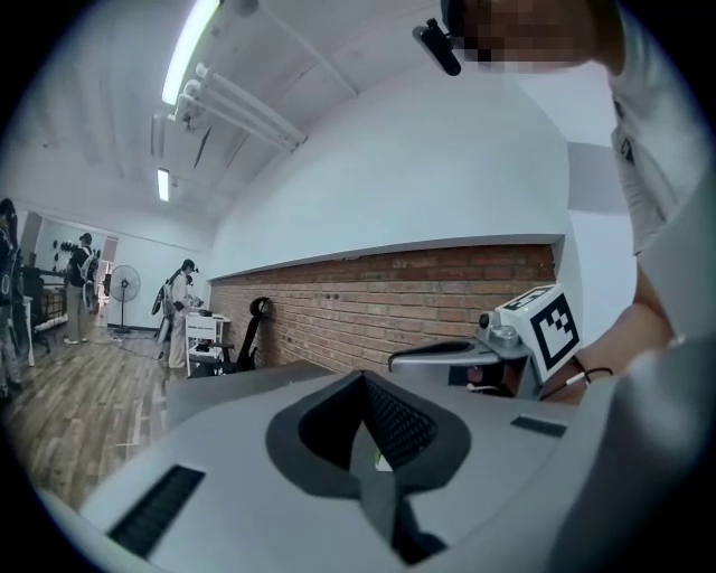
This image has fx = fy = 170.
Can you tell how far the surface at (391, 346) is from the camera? Approx. 79.7 cm.
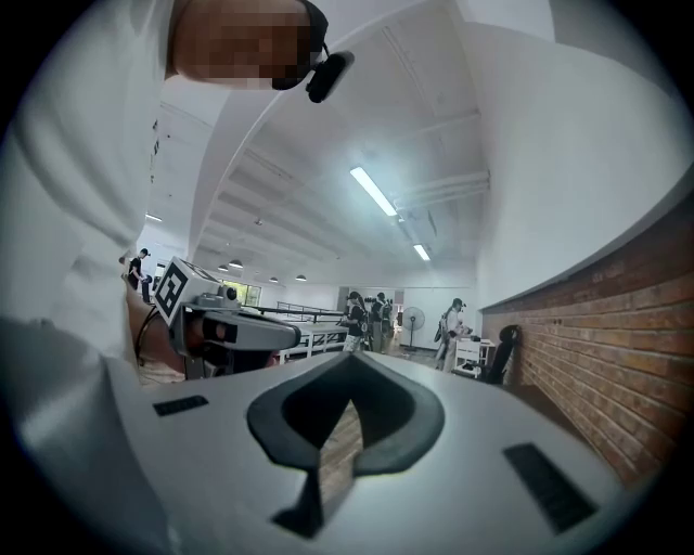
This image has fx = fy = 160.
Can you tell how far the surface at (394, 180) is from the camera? Approx. 241.0 cm.
